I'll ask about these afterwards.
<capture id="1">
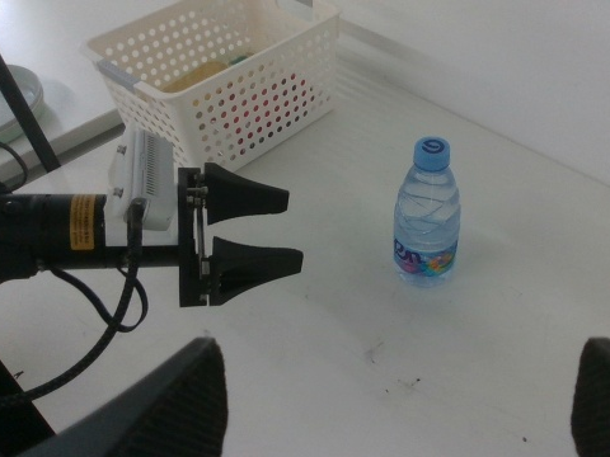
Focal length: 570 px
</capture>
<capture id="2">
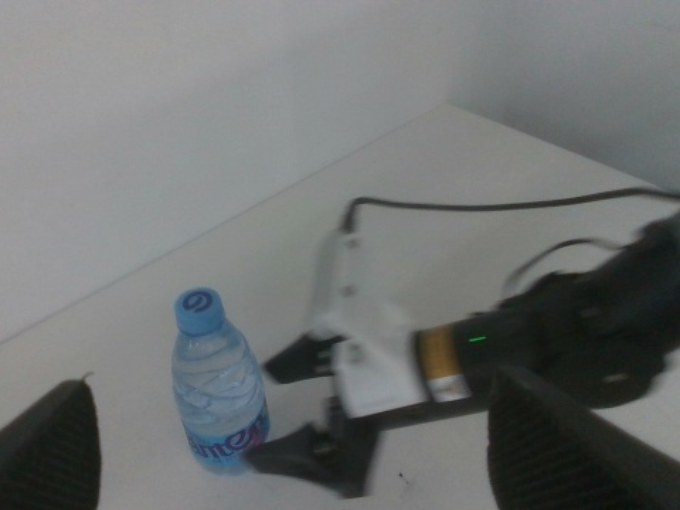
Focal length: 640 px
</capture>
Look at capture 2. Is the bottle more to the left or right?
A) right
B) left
B
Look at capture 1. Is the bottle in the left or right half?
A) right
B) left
A
